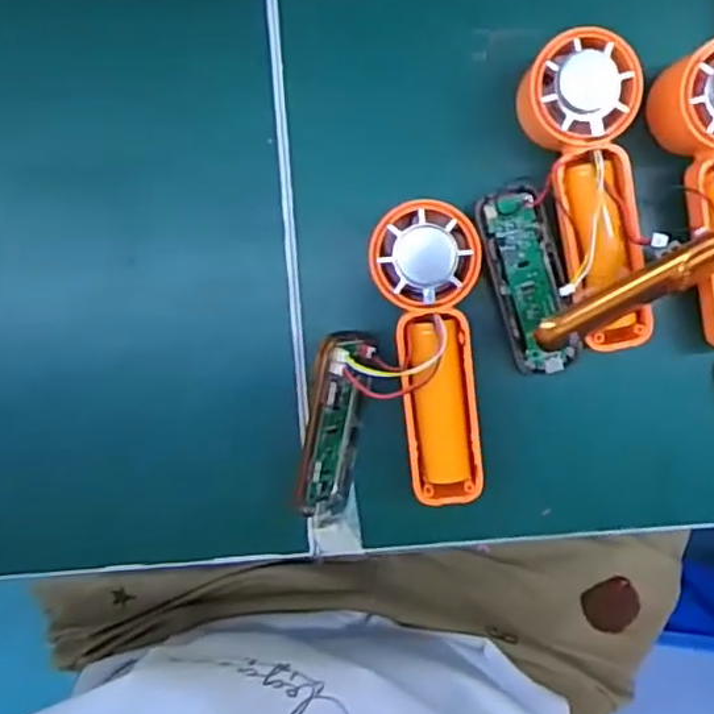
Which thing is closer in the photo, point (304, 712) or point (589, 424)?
point (304, 712)

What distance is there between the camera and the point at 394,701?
0.329 metres

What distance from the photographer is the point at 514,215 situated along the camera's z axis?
31.5 centimetres

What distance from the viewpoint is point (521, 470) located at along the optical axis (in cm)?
34.8

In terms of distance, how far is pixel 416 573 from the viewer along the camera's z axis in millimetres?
468

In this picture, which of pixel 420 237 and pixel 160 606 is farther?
pixel 160 606

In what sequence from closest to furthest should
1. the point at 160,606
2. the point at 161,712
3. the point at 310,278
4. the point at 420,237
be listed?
the point at 161,712 < the point at 420,237 < the point at 310,278 < the point at 160,606

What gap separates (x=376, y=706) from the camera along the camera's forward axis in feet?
1.050

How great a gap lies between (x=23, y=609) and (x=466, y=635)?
0.291 meters

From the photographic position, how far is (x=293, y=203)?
33.5 cm

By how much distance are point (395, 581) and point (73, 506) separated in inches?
10.71

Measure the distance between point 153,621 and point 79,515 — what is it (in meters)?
0.140

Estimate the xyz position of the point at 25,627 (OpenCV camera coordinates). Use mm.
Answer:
(-216, 179, 516)

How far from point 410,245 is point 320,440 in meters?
0.094

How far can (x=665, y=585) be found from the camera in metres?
0.501

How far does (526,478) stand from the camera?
34.8 cm

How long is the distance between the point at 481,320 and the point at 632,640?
0.290 metres

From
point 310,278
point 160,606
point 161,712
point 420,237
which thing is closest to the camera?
point 161,712

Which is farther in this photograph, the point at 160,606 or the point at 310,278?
the point at 160,606

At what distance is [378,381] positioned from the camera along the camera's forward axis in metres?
0.328

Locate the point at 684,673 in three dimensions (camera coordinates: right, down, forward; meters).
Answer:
(0.367, 0.354, 0.791)

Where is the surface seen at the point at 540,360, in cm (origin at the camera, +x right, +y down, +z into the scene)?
(8.4, 0.1, 32.6)

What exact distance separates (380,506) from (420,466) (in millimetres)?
38
